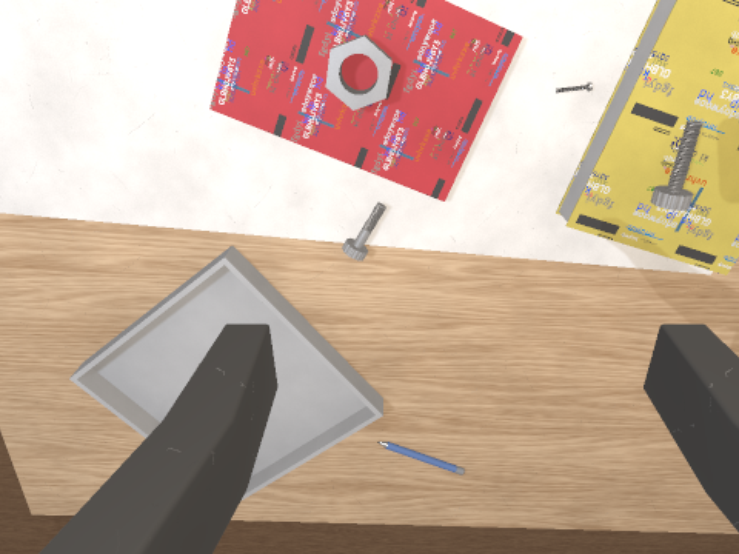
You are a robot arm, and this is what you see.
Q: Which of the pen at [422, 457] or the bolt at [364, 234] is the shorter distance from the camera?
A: The bolt.
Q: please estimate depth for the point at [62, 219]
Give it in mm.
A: About 426 millimeters.
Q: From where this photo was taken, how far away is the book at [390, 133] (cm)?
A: About 37.4 centimeters.
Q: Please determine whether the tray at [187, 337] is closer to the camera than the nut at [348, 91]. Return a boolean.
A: False
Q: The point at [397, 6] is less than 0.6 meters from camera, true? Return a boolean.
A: True
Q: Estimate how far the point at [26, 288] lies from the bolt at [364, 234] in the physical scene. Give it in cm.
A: About 28.3 centimeters.
